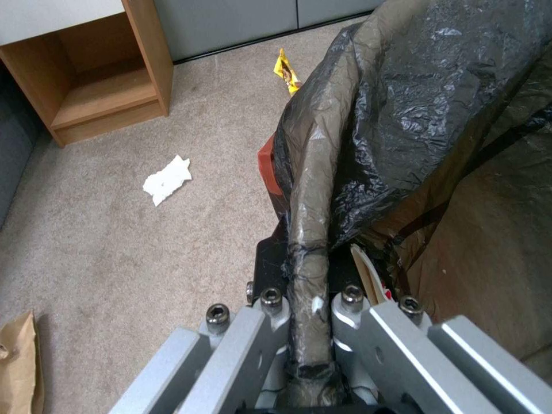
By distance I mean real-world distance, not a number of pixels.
the spot at pixel [33, 164] to the spot at pixel [178, 43] dist - 63.7 centimeters.
the spot at pixel [178, 43] depth estimate - 119.2 centimeters.
the spot at pixel [126, 97] ↔ the spot at pixel [74, 67] distance - 35.3 centimeters.
lens-to-spot at pixel [76, 60] distance - 112.7 centimeters.
viewer distance to the spot at pixel [33, 164] - 95.8 centimeters.
depth reading for the spot at pixel [29, 336] - 58.3 centimeters.
Euclidean the spot at pixel [29, 336]–the spot at pixel [50, 387] - 10.0 centimeters.
camera range to the spot at pixel [74, 67] - 113.4 centimeters.
